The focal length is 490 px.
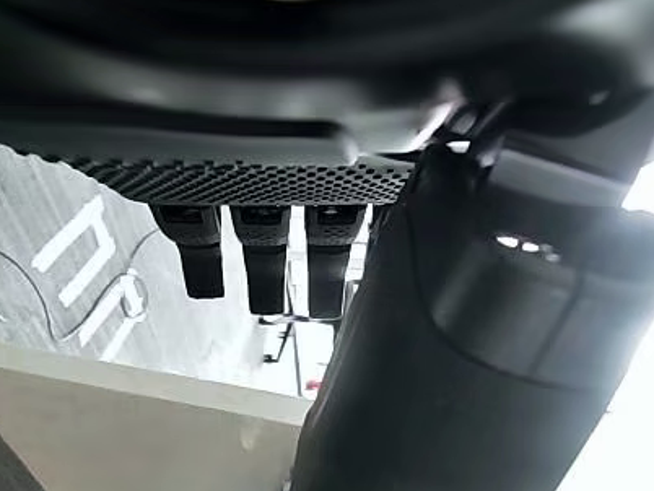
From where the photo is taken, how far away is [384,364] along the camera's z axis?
0.07 meters

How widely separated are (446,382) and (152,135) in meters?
0.05

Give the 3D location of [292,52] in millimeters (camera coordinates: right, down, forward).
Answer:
(-4, -20, 56)

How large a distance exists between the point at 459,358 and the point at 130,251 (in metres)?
1.47

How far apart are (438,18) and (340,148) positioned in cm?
1.8

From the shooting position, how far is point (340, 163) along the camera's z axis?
2.75 inches

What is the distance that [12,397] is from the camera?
858 mm

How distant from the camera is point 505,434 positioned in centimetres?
6.6

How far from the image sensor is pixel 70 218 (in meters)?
1.16

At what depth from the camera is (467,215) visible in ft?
0.20

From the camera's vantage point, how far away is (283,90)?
0.191ft

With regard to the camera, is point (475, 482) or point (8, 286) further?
point (8, 286)

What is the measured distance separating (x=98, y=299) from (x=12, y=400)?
447mm

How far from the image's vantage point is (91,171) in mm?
84

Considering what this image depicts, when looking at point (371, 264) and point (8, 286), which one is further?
point (8, 286)

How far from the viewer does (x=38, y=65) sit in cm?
5.7

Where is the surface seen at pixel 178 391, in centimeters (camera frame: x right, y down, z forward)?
(-23.3, 22.8, 74.4)

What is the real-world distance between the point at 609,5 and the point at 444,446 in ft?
0.18

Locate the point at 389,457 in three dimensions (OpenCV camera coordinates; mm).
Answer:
(10, 33, 73)
